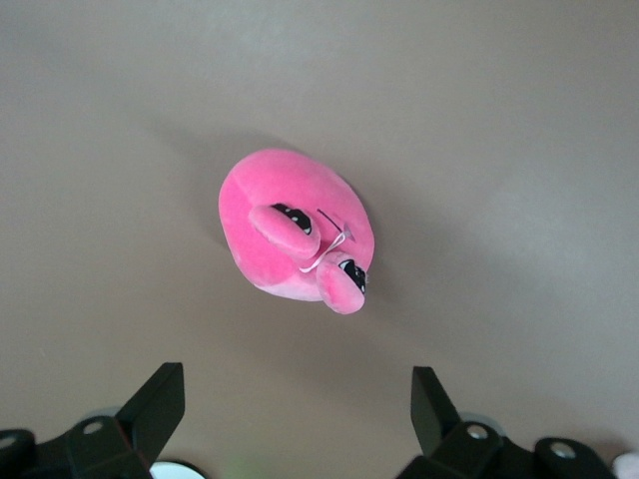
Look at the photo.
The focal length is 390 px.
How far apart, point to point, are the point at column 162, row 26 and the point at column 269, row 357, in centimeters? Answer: 43.6 centimetres.
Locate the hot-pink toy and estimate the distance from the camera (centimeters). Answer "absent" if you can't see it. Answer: column 296, row 234, 30.3 centimetres
